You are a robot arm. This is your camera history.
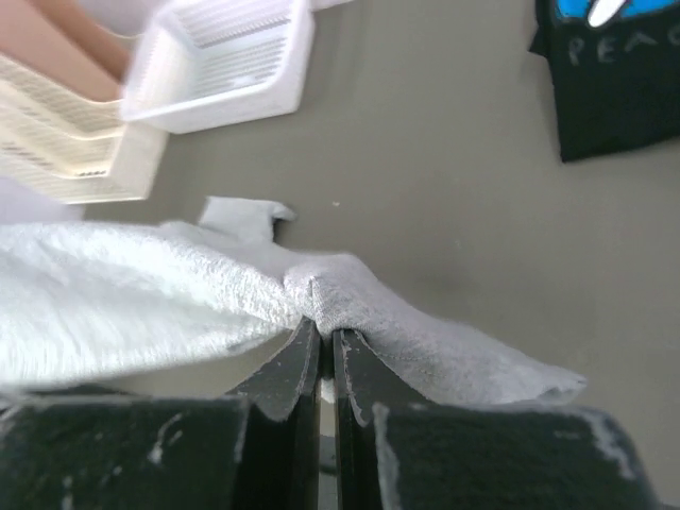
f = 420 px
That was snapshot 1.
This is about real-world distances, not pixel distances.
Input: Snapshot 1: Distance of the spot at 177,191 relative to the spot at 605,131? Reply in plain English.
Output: Going straight from the spot at 605,131 to the spot at 177,191 covers 65.1 centimeters.
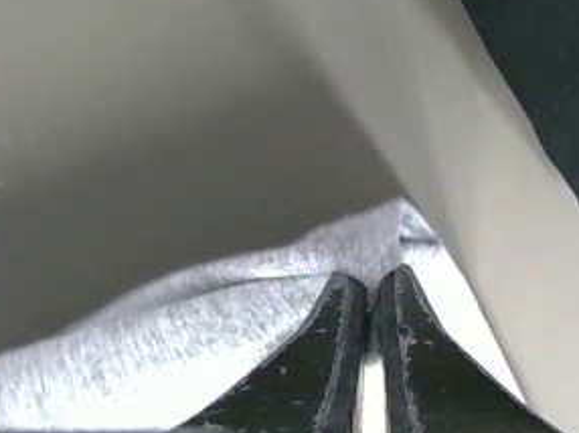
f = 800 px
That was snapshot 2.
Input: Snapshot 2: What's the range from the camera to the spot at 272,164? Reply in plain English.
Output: The spot at 272,164 appears at a camera distance of 22.1 centimeters.
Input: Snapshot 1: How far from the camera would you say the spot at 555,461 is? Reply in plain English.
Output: The image puts the spot at 555,461 at a depth of 3.1 centimeters.
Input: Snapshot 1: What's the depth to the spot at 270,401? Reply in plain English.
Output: The camera is separated from the spot at 270,401 by 7.0 centimeters.
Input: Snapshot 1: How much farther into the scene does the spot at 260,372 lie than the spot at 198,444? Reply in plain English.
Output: Along the viewing axis, the spot at 260,372 lies beyond the spot at 198,444 by 5.7 centimeters.
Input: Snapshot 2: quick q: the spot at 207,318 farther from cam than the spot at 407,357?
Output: yep
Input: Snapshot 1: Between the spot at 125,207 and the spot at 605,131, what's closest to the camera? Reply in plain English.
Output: Between the spot at 125,207 and the spot at 605,131, the one more in the foreground is the spot at 605,131.
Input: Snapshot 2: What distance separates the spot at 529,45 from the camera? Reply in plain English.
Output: Judging by eye, the spot at 529,45 is 14.4 centimeters from the camera.
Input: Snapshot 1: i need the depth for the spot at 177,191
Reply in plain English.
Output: The camera sees the spot at 177,191 at a depth of 74.6 centimeters.
